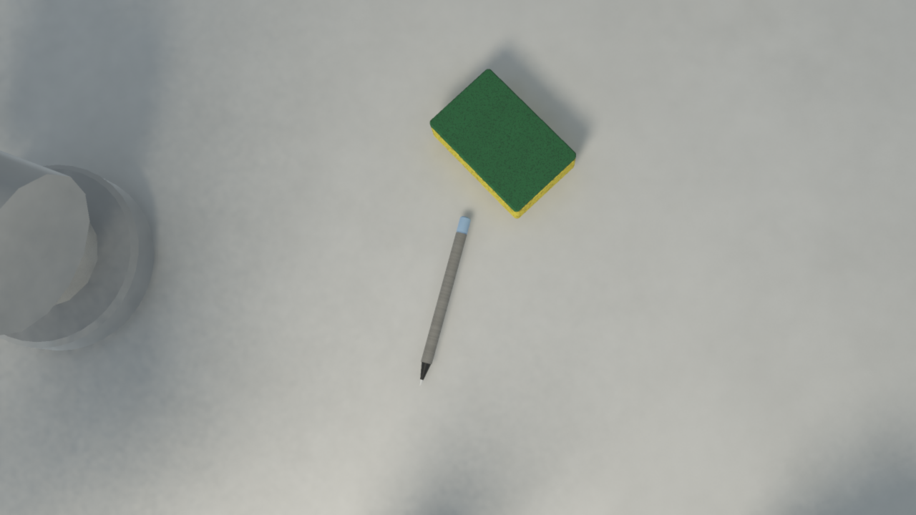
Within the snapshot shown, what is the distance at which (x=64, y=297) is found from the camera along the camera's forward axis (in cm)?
62.2

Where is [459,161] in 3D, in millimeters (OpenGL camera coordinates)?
(1, 73, -658)

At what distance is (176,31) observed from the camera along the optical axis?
69.9 centimetres

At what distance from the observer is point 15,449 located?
0.650 meters

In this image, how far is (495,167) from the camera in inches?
24.74

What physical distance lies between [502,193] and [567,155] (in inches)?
2.16

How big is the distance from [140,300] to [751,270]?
45.4 centimetres

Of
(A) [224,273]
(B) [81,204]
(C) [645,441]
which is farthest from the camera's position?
(A) [224,273]

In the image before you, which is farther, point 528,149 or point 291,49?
point 291,49

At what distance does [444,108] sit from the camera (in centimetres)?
64.0

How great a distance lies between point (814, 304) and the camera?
2.040 feet

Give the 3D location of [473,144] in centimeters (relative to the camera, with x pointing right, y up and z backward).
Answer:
(1.1, 8.3, -63.3)

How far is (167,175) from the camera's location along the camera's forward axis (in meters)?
0.678

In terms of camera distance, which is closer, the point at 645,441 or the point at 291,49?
the point at 645,441

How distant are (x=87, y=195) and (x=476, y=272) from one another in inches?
11.54

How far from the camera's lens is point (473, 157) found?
0.631m

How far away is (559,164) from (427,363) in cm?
17.2

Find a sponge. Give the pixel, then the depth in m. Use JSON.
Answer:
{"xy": [503, 143], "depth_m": 0.631}
